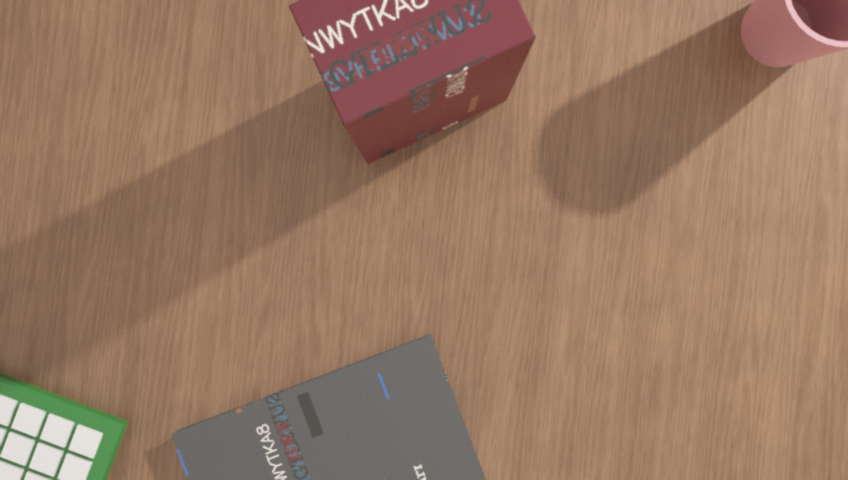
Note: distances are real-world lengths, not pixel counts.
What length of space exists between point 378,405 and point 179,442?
12.6 cm

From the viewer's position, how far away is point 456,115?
0.60 metres

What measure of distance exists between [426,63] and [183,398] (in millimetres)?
296

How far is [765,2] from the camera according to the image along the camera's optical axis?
57.2cm

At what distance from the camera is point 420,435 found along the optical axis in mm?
618

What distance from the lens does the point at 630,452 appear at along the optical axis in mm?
631

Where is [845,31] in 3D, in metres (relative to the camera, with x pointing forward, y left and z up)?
(0.585, -0.247, 0.122)

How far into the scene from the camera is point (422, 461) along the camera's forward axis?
2.026 feet

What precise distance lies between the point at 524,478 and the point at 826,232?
0.25 meters

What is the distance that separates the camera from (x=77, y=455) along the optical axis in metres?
0.62

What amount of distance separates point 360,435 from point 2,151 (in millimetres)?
292

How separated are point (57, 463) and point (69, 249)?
5.26 inches

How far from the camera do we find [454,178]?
0.64 meters

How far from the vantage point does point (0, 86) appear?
0.64 meters

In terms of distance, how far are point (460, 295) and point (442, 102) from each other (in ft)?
0.51

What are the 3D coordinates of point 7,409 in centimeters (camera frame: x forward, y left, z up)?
(61.7, 25.8, -10.5)

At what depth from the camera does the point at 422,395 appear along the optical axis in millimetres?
618

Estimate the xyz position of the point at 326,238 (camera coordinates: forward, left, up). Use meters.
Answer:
(0.635, 0.062, 0.001)
